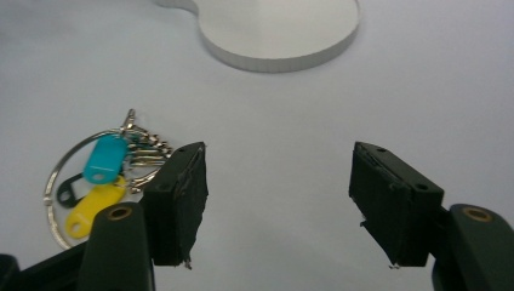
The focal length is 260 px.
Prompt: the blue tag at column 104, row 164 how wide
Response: 24 millimetres

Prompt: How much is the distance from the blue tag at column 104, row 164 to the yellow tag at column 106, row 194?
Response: 21 millimetres

